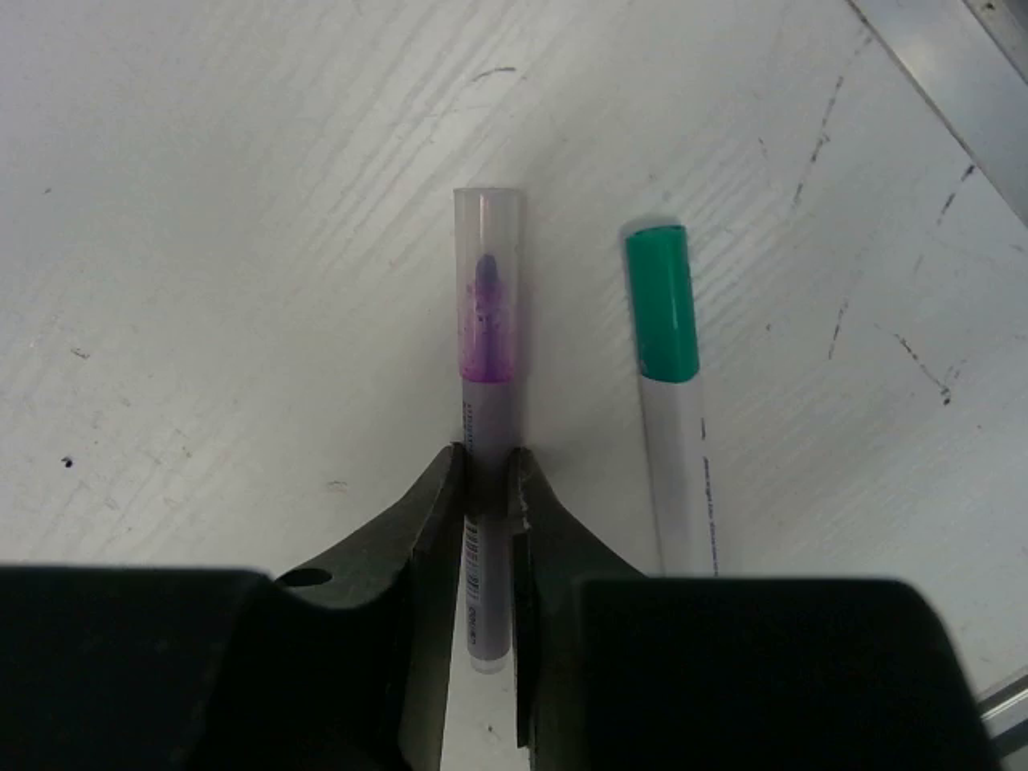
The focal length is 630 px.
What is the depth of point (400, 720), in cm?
6.8
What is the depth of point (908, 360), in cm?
13.7
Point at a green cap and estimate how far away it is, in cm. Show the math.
Position in the image: (659, 252)
Opposite edges: (654, 228), (670, 380)
Span in the image = √((670 − 654)² + (380 − 228)²) = 153 px
Real span ≈ 3.2 cm
Depth = focal length × real span / span in the image = 630 × 3.2 / 153 = 13.2 cm
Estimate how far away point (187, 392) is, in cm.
14.7
